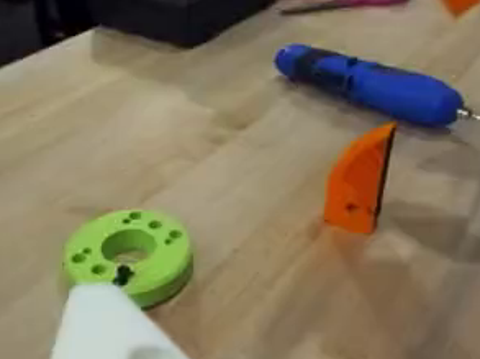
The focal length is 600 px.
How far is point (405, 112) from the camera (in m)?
0.569
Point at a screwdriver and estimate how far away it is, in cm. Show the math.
Position in the image: (371, 82)
Edges: (274, 62), (472, 113)
Size in the image = sqrt((472 - 274)^2 + (113 - 62)^2) = 204 px
Physical size: about 21.4 cm
Depth = focal length * physical size / size in the image = 600 * 21.4 / 204 = 62.9 cm
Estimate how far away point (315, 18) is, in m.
0.817
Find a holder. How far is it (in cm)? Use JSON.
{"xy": [89, 259], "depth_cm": 40.4}
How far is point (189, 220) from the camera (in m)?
0.470
